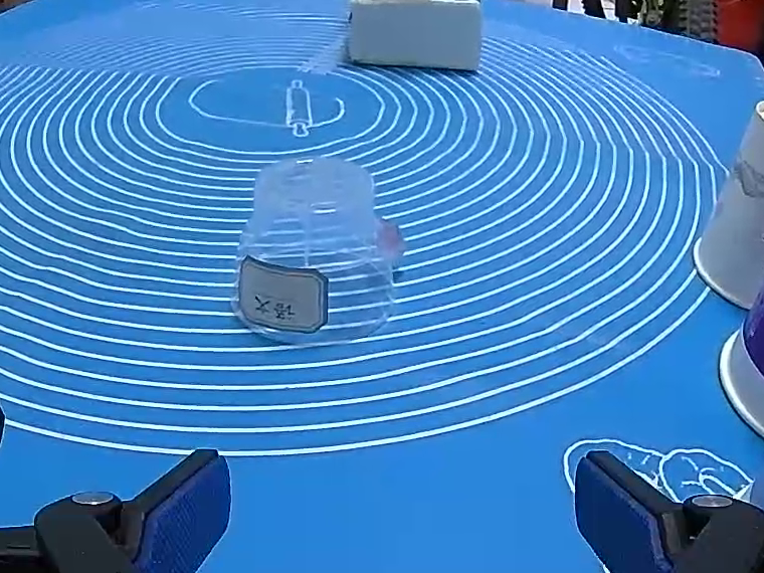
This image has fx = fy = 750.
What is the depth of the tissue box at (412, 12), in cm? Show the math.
True size ~ 8.6 cm
Opposite edges: (351, 9), (481, 17)
Size in the image = sqrt((481 - 351)**2 + (17 - 9)**2) = 130 px
Distance = focal length * true size / size in the image = 750 * 8.6 / 130 = 49.6 cm
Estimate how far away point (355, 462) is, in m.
0.22
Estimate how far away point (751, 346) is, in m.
0.25
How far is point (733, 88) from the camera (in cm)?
54.0
